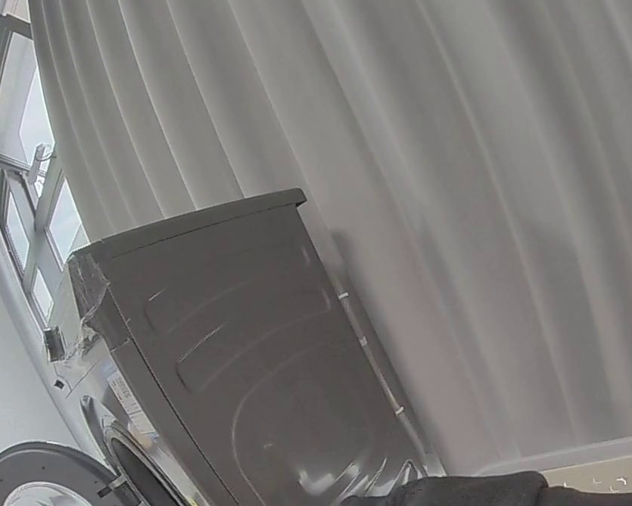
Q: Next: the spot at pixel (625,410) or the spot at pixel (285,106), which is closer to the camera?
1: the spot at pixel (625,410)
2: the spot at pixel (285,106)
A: 1
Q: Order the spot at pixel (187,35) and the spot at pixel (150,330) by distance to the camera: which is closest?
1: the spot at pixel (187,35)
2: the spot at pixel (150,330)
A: 2
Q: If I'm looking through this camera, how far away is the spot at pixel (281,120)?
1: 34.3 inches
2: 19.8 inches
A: 1
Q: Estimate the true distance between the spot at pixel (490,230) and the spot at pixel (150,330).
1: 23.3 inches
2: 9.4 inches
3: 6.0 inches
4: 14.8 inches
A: 1
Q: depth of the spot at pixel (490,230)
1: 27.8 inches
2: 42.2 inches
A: 1
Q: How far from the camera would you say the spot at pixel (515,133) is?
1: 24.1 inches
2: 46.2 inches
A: 1
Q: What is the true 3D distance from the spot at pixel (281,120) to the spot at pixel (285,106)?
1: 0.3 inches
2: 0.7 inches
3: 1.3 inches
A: 3
